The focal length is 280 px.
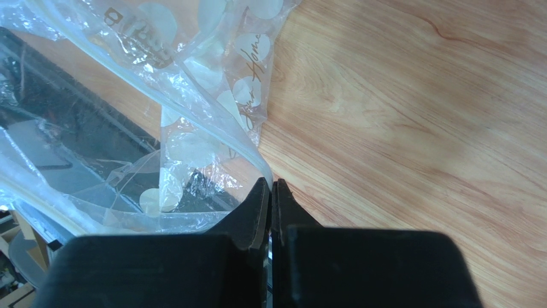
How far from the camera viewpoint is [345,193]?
0.267 m

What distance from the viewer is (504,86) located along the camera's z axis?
7.08 inches

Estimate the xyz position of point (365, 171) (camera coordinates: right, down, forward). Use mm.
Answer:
(87, 17, 249)

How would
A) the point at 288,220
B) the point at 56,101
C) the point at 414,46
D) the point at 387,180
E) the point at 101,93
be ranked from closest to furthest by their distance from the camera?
the point at 288,220 → the point at 414,46 → the point at 387,180 → the point at 101,93 → the point at 56,101

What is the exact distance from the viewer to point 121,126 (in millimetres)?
412

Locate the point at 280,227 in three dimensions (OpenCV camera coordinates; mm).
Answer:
(3, 22, 83)

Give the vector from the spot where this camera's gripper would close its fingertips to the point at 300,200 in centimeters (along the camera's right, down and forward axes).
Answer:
(3.4, 3.4, 14.8)

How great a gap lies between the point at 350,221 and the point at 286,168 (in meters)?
0.084

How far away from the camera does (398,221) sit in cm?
25.2

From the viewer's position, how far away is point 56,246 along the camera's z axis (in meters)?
0.756

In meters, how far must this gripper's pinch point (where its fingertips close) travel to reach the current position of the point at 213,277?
0.116

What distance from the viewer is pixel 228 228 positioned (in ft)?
0.273

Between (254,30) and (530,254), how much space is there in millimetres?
282

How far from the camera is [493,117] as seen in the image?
0.189m

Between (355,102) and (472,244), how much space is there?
0.153 m

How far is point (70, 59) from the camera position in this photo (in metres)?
0.410

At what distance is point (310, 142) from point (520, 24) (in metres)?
0.165

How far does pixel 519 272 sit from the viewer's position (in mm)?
218

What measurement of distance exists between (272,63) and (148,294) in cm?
24.3

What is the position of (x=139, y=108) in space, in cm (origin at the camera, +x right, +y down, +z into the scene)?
(-17.8, -6.1, 37.4)

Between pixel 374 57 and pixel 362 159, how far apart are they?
0.283 ft

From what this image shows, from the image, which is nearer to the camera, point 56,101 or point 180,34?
point 180,34

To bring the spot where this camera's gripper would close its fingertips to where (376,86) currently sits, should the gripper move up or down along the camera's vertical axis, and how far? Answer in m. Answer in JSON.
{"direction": "up", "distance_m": 0.070}

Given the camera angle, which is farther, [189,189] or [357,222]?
[189,189]

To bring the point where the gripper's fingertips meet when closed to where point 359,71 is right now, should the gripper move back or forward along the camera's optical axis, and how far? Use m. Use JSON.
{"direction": "forward", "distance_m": 0.070}

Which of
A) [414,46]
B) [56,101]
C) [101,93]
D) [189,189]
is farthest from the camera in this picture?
[56,101]
